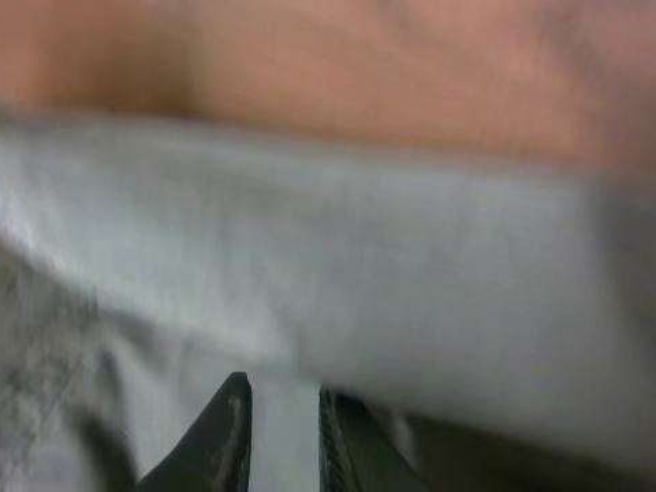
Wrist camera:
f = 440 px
Between the spot at <401, 319> and the spot at <29, 63>, the one closer to the camera is the spot at <401, 319>.
The spot at <453, 156> appears at a camera distance of 17 cm.
The spot at <596, 211> lies at roughly 15 cm from the camera.
